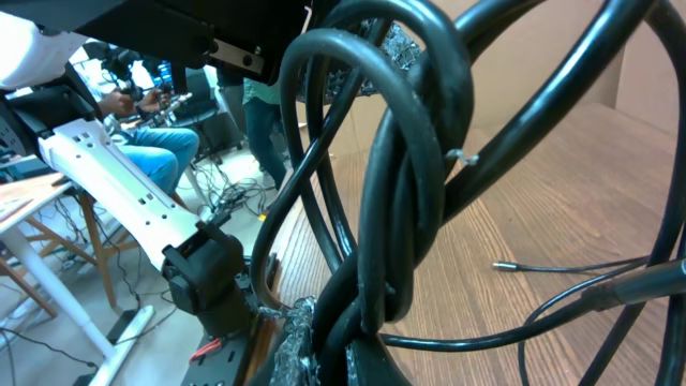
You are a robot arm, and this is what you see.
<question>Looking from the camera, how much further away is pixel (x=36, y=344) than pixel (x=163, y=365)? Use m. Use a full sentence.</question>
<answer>Compared with pixel (x=163, y=365), pixel (x=36, y=344) is farther from the lens by 0.29m.</answer>
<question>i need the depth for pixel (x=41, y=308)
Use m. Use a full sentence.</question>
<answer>From where the picture was taken, pixel (x=41, y=308) is about 2.04m away.</answer>
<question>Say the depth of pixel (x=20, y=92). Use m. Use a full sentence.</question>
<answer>The distance between the lens and pixel (x=20, y=92) is 0.38m.</answer>
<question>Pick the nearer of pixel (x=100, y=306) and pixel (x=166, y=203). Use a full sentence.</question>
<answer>For pixel (x=100, y=306) versus pixel (x=166, y=203), closer to the camera is pixel (x=166, y=203).</answer>
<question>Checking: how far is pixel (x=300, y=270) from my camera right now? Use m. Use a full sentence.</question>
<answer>In this image, the depth of pixel (x=300, y=270) is roughly 0.57m.</answer>
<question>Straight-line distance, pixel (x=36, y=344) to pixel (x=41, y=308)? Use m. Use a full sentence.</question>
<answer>Pixel (x=41, y=308) lies at a distance from pixel (x=36, y=344) of about 0.39m.</answer>
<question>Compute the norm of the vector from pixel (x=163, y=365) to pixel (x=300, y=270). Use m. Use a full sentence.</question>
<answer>The straight-line distance between pixel (x=163, y=365) and pixel (x=300, y=270) is 1.27m.</answer>
